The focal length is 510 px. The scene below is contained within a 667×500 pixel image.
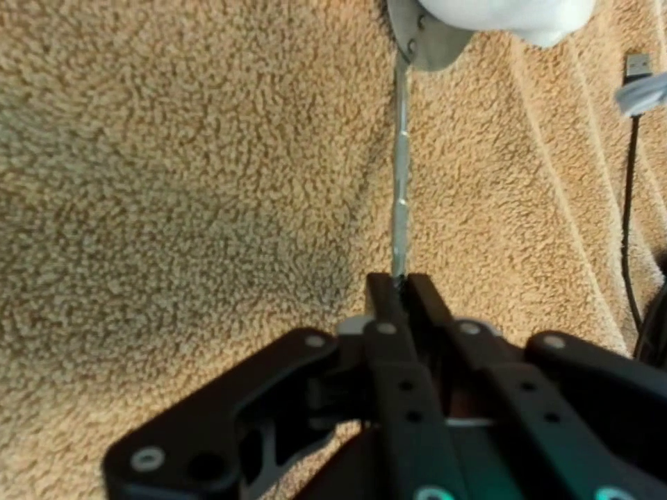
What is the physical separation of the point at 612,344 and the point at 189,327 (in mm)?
258

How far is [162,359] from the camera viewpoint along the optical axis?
0.14 m

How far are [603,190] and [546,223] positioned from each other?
0.06 metres

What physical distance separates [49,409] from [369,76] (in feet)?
0.49

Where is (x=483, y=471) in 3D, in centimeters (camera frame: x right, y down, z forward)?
(2.5, 3.7, 8.6)

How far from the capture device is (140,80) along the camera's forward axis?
13.5cm

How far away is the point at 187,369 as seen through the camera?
148 mm

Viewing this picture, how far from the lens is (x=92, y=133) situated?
12.7cm

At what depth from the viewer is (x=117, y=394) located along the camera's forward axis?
13.3 cm

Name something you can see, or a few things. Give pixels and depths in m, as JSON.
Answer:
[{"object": "blade", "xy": [434, 47], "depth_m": 0.206}, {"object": "spatula", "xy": [400, 153], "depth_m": 0.197}]

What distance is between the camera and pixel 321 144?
175 millimetres

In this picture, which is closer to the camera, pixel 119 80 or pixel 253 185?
pixel 119 80

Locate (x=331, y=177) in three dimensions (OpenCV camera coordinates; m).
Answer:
(-0.001, -0.025, 0.179)

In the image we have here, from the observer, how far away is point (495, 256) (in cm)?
24.5

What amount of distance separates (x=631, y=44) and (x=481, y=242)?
18.3 cm

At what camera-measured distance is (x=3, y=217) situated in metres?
0.12

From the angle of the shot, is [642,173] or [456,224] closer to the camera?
[456,224]

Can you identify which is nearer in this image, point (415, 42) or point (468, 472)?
point (468, 472)
